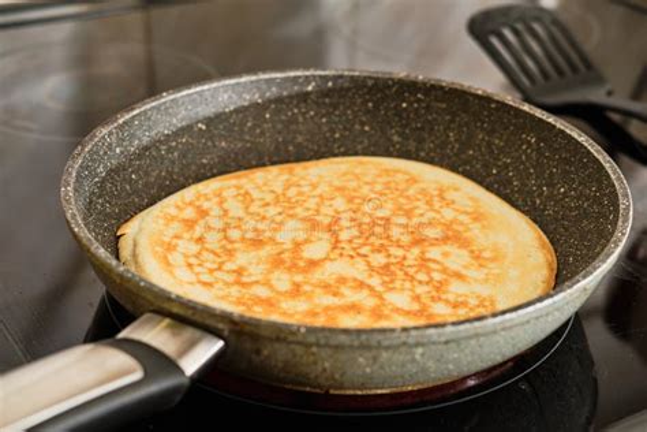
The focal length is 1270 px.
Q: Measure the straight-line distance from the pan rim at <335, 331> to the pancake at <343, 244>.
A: ~13.2 centimeters
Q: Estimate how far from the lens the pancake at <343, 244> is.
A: Maybe 60.7 centimeters.
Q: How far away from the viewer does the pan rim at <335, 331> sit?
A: About 47.9 centimeters from the camera.
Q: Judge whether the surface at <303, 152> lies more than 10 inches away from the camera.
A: yep
